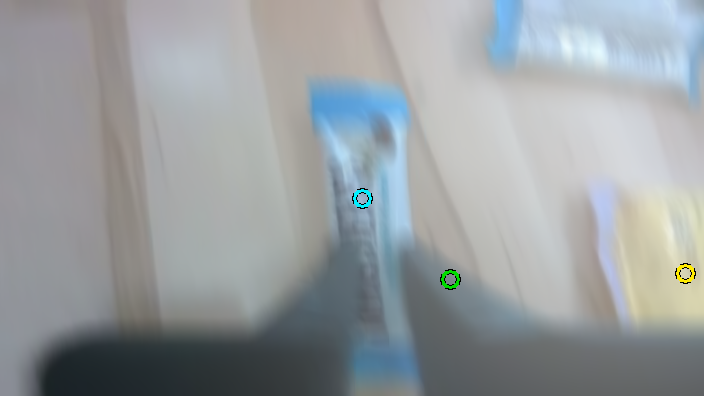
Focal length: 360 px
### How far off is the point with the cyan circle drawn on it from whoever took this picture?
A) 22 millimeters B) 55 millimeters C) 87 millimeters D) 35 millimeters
C

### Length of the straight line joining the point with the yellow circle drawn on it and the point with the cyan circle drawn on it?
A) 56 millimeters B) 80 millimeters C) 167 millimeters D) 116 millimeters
B

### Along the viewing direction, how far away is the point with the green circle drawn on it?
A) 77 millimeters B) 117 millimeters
A

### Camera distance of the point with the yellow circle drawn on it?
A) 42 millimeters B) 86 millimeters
B

